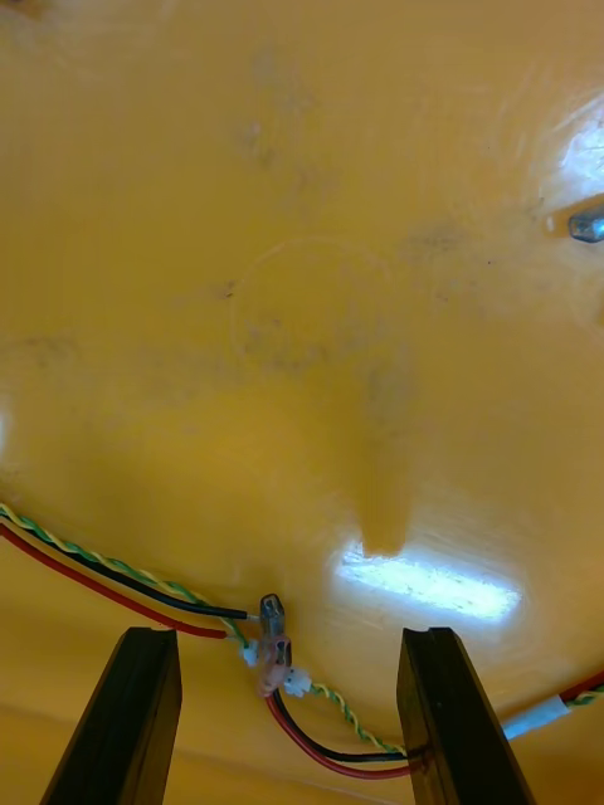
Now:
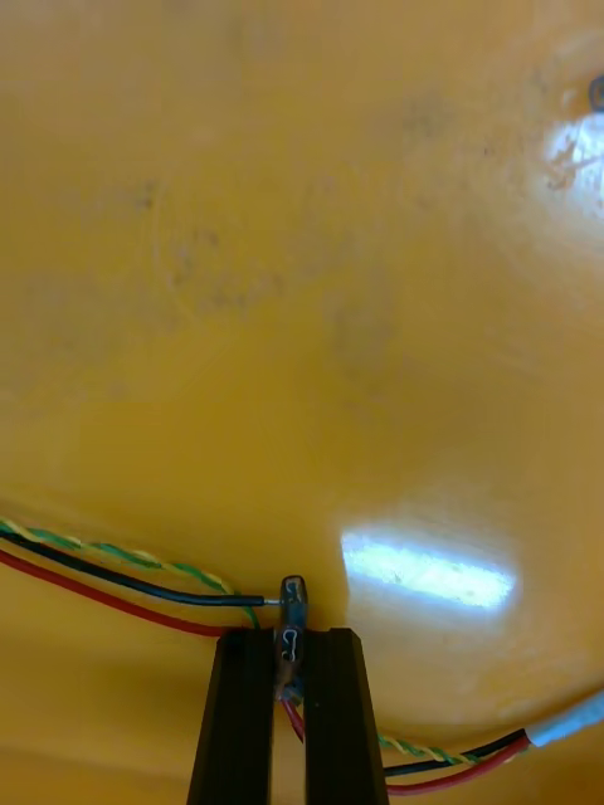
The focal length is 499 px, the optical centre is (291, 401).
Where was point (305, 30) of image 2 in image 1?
[355, 177]
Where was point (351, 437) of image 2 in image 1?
[376, 472]
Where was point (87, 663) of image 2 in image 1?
hidden
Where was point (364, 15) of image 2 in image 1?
[399, 167]
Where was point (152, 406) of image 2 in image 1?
[220, 444]
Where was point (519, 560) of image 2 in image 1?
[511, 577]
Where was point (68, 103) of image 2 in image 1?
[176, 223]
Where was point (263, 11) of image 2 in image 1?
[325, 164]
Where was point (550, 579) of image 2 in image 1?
[537, 594]
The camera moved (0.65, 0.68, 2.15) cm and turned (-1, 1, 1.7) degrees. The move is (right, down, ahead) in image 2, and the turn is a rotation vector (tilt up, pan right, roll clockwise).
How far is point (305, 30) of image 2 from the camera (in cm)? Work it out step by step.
Same point in image 1: (355, 177)
Lens distortion: too large to triangulate
Estimated depth ≈ 6.2 cm
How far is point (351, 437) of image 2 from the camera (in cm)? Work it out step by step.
Same point in image 1: (376, 472)
Lens distortion: small
Corrected for the turn = (376, 472) rotated by (1, -1, -1.7) degrees = (369, 461)
Parallax in y = 461 − 437 = 24 px
Pixels from centre = 461 − 401 = 60 px
Depth = (focal length × move down − pixels from centre × move ahead) / parallax = (499 × 0.68 − 60 × 2.15) / 24 = (339.32 − 129) / 24 = 210.32 / 24 = 8.8 cm
